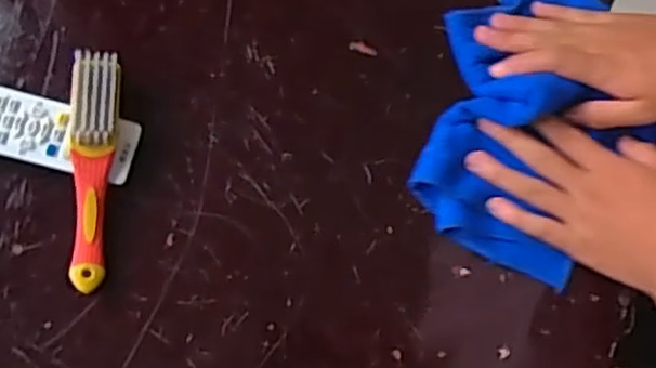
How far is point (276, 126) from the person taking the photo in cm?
55.7

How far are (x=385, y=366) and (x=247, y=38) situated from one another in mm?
267

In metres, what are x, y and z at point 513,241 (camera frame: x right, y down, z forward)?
(0.134, 0.042, 0.534)

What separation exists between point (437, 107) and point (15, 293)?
1.089 ft

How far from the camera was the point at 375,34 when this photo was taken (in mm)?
579

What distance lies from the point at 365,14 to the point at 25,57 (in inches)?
10.28

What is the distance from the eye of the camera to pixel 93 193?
52.1cm

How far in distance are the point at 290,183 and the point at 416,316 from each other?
0.132 m

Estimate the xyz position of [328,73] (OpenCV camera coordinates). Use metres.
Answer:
(0.000, -0.086, 0.570)

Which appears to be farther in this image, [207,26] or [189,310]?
[207,26]

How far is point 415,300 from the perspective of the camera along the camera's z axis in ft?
1.743

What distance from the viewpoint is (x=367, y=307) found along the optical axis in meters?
0.529

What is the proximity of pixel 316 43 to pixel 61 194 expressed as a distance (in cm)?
22.2

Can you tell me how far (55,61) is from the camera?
55.8 centimetres

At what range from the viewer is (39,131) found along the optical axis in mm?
524

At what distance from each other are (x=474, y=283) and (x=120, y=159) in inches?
10.64

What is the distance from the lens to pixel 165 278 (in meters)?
0.524

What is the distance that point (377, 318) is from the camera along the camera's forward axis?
0.527 metres

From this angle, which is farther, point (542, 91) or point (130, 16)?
point (130, 16)

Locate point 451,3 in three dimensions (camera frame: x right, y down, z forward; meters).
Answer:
(0.099, -0.144, 0.589)

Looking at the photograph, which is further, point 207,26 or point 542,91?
point 207,26
